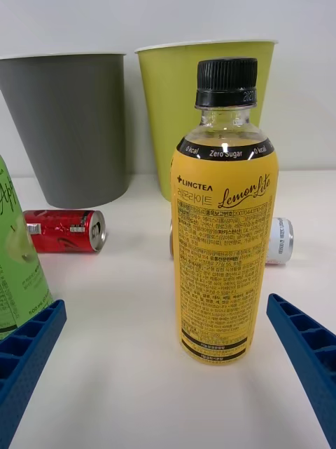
[request] I'm wondering whether the yellow-labelled plastic bottle at (222,231) is less wide than 3.1 centimetres. Answer yes or no.
[reply] no
[request] how far away is the yellow-labelled plastic bottle at (222,231) from the camera in this shot
Give it in cm. No need to be exact. Say it as you would aloud.
[reply] fifteen centimetres
[request] From the camera, how far is the green-labelled bottle at (15,259)? Give it in cm. No need to be exact. Say it as you would aloud.
[reply] twenty-one centimetres
[request] How far away does the gray bin sit from the point where this was shot? Give it in cm. No need to be exact. Say it as you would aloud.
[reply] forty-one centimetres
